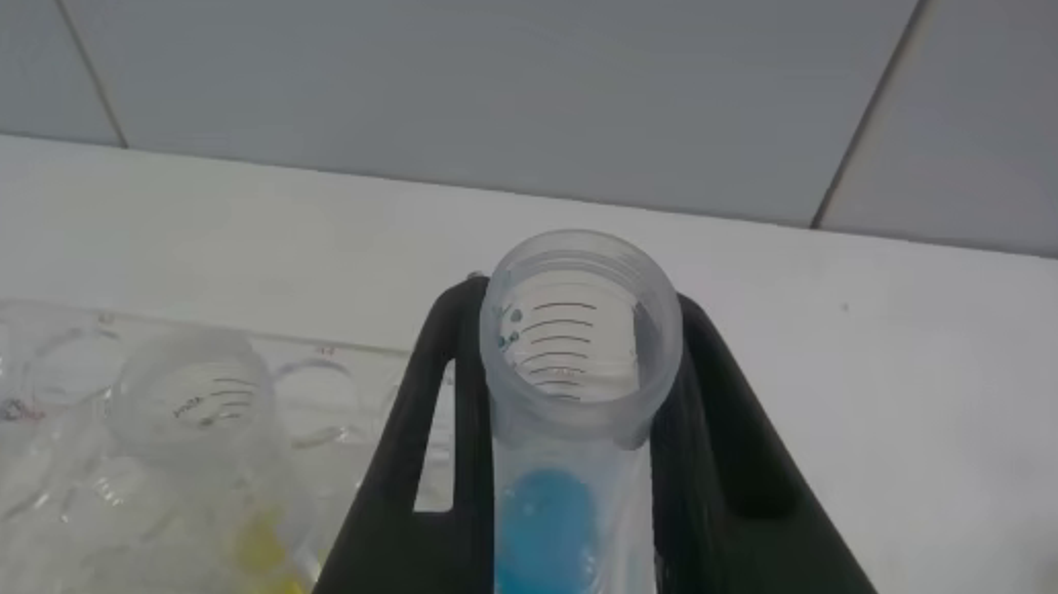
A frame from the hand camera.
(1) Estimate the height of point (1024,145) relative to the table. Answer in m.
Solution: Approximately 0.061 meters
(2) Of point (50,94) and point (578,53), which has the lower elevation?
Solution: Point (50,94)
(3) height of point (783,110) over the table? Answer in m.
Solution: Approximately 0.067 meters
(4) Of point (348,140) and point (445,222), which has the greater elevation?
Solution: Point (348,140)
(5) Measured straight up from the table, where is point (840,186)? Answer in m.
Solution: Approximately 0.027 meters
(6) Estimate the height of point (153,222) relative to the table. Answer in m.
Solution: Approximately 0.000 meters
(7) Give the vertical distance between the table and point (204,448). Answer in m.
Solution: Approximately 0.116 meters
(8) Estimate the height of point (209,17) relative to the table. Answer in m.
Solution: Approximately 0.087 meters
